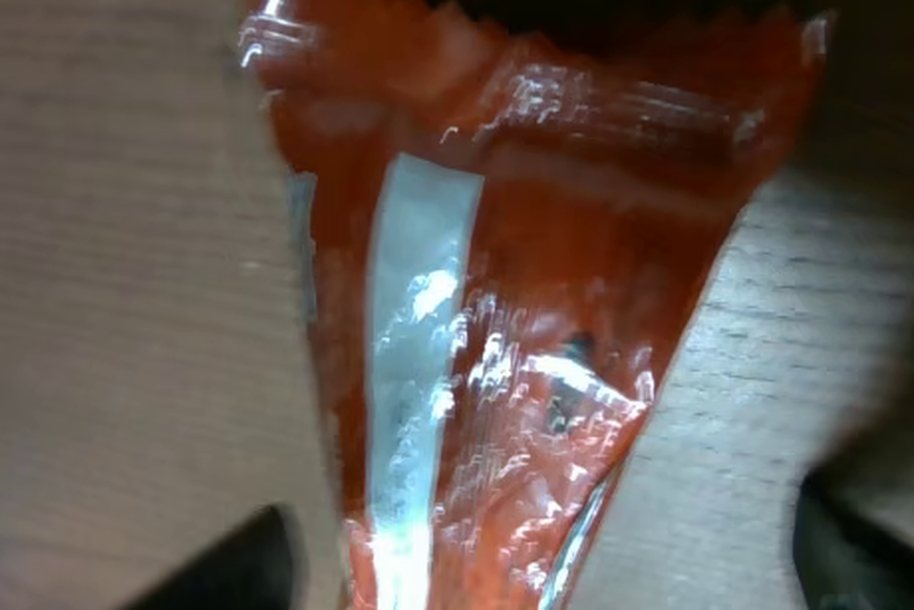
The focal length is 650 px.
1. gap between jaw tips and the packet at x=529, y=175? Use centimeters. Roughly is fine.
6 centimeters
